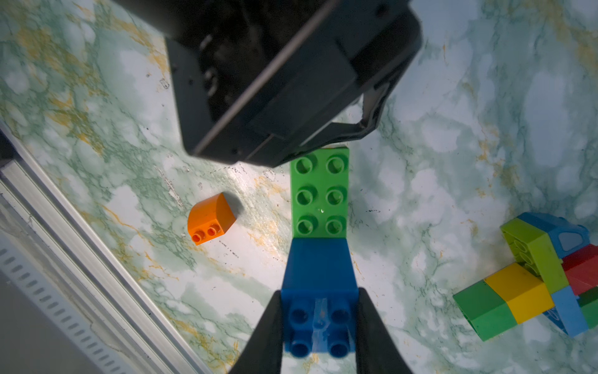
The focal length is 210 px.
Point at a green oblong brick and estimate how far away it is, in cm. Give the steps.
Pixel: (320, 191)
Endpoints: (319, 149), (319, 237)
Apparent span = 237 - 149 = 88 px
True span: about 4.5 cm
Depth = focal length * true span / apparent span = 210 * 4.5 / 88 = 10.7 cm
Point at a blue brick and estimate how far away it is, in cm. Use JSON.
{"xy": [319, 268], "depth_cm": 9.4}
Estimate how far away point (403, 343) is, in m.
0.261
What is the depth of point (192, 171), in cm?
20.7
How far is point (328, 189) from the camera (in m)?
0.109
